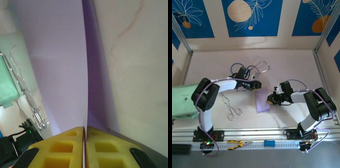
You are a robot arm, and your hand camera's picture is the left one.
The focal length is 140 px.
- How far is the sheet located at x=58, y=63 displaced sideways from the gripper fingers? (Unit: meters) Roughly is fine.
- Left 0.02 meters.
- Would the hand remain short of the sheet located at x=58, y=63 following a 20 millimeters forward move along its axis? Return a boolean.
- True
